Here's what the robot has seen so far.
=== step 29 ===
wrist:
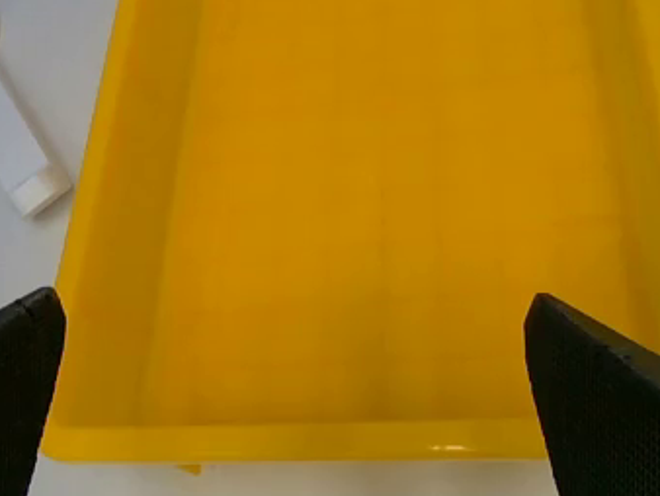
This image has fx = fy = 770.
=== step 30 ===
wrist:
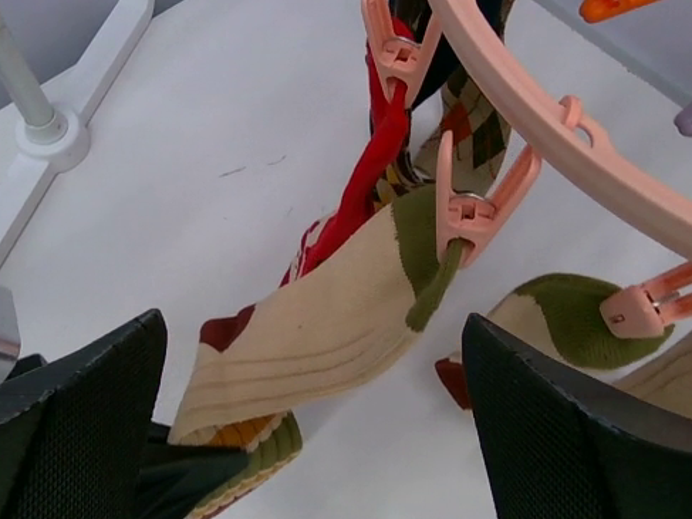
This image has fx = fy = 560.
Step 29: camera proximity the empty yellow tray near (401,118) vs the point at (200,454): point at (200,454)
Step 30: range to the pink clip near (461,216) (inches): 7.9
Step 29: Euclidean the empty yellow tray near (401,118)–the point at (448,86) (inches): 1.1
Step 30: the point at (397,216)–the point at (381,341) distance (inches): 2.1
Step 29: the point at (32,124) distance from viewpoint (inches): 16.6
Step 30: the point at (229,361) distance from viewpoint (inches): 10.7
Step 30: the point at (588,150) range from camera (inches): 5.9
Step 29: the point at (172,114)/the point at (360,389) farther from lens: point at (172,114)
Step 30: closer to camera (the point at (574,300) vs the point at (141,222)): point at (574,300)
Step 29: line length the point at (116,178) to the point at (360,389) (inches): 5.6
